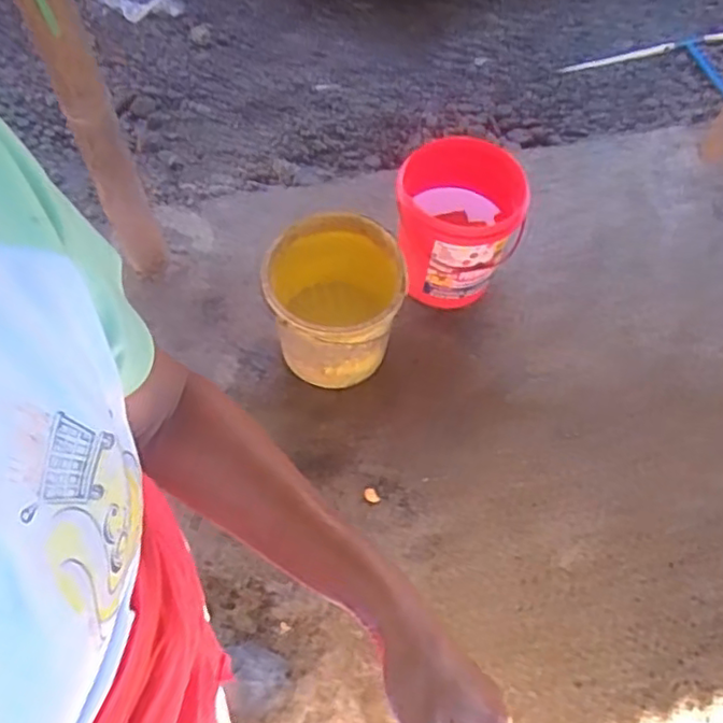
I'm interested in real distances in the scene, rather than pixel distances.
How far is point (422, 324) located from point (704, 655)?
896 millimetres

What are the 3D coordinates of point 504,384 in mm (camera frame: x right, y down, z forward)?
(335, 54, 1586)

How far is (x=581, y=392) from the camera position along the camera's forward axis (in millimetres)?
1577

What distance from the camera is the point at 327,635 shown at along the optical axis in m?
1.301

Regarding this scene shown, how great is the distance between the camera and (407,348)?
1595 mm

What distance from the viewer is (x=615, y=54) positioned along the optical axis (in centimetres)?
229.9

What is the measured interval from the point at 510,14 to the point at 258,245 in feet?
4.907

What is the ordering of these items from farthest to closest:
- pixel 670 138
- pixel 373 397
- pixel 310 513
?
pixel 670 138
pixel 373 397
pixel 310 513

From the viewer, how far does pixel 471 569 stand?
1.381 metres

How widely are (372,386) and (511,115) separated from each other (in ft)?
3.791

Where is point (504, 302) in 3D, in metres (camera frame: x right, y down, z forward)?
(0.351, -0.145, 1.662)

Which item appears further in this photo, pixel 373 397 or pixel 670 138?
pixel 670 138

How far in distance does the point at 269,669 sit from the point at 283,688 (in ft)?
0.135

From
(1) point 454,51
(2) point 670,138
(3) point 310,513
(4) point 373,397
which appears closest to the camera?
(3) point 310,513

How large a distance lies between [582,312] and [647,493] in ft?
1.619

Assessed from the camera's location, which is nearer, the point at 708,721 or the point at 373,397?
the point at 708,721

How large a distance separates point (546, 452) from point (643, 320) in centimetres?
48.1

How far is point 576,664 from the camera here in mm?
1291

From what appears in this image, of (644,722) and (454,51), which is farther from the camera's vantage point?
(454,51)

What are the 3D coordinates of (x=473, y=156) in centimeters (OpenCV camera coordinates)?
(25.8, -47.1, 154.8)

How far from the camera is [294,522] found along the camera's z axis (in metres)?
0.413

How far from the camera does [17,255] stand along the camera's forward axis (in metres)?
0.260

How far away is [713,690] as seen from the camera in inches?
49.94
